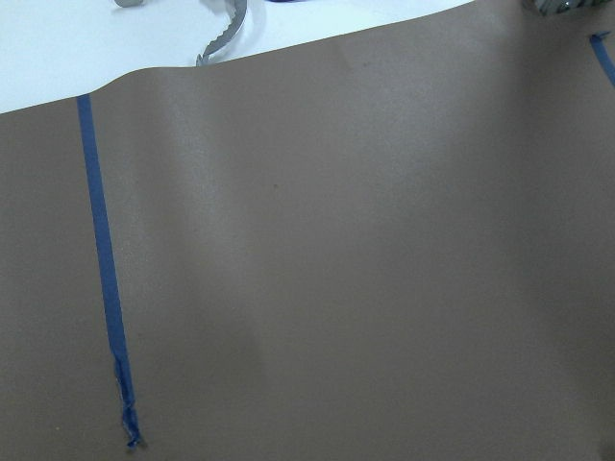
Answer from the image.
| depth at the point at (55, 351) | 11 inches. |
| depth reading for the point at (441, 121) | 13 inches. |
| the point at (140, 212) distance from lens | 12 inches. |
| measured distance the point at (140, 212) to the point at (55, 351) | 4 inches. |
| deeper object, the point at (387, 270) vs the point at (490, 60) | The point at (490, 60). |
